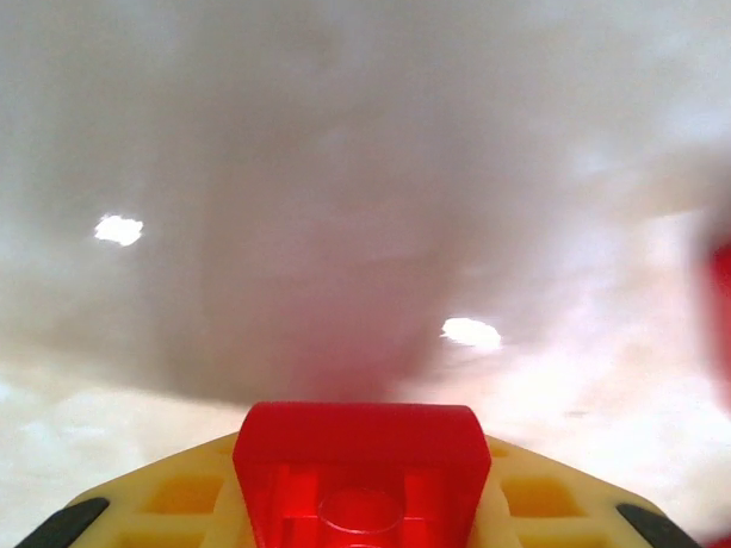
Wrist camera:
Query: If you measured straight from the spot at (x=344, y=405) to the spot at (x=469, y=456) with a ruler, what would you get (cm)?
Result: 2.0 cm
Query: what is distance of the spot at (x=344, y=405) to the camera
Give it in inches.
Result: 2.8 in
